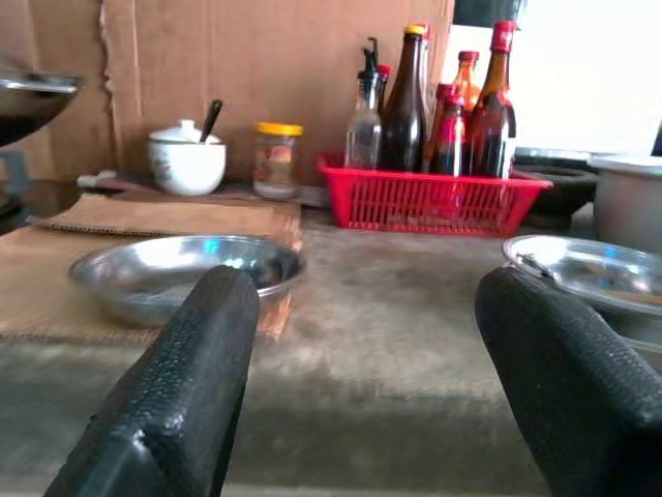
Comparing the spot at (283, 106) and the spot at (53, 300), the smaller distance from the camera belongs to the spot at (53, 300).
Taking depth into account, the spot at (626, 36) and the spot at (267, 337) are 863 millimetres apart.
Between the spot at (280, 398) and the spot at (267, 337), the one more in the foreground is the spot at (280, 398).
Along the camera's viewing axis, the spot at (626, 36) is 758 millimetres out.
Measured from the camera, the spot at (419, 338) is 308 millimetres away.
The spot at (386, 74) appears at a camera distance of 618 millimetres.
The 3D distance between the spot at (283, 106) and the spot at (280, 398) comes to 608 millimetres.
